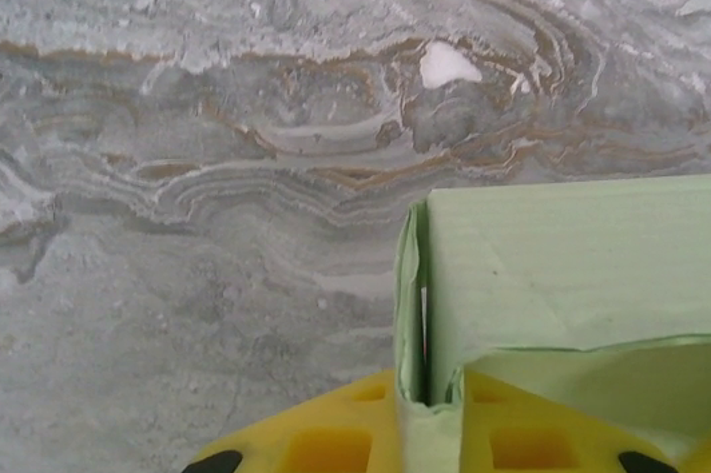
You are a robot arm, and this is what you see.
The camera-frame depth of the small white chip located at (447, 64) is 17.9 cm.
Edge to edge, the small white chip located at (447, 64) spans 1.8 cm.
